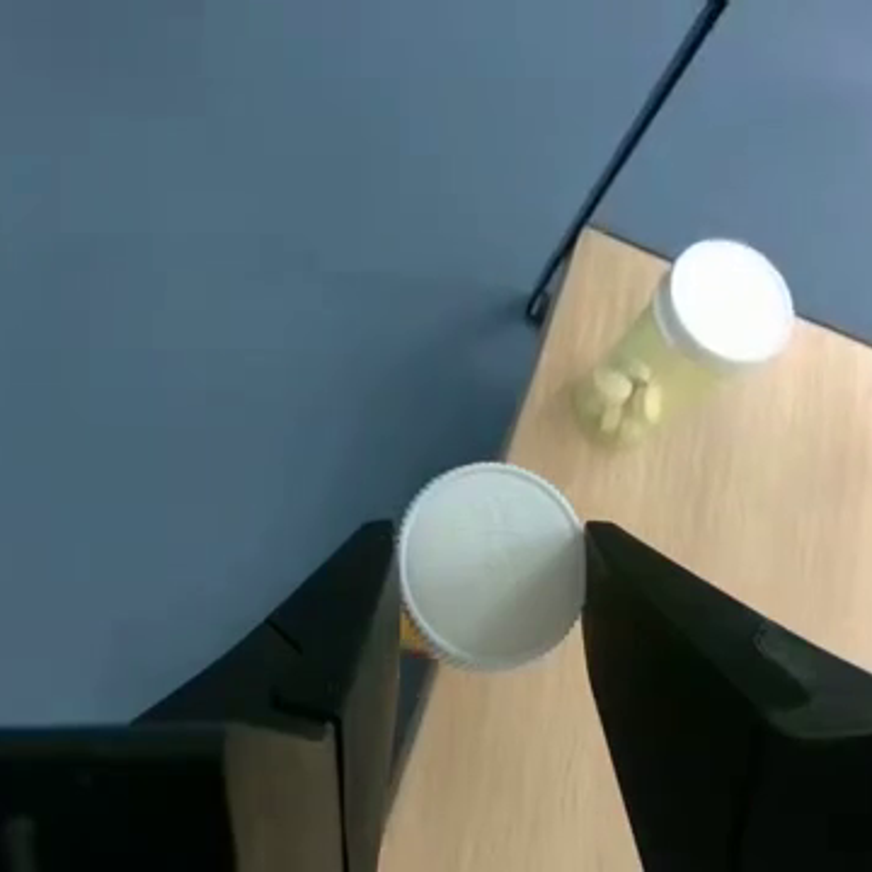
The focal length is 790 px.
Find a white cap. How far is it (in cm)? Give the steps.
Location: (490, 553)
Opposite edges: (491, 463), (491, 667)
Size in pixels = 667 - 463 = 204 px
Actual size ≈ 2.6 cm
Depth = focal length · actual size / size in pixels = 790 · 2.6 / 204 = 10.1 cm
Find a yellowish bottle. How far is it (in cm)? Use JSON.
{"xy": [710, 330], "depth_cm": 14.9}
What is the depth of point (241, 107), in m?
0.274
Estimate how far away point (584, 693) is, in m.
0.189
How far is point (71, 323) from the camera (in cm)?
23.9
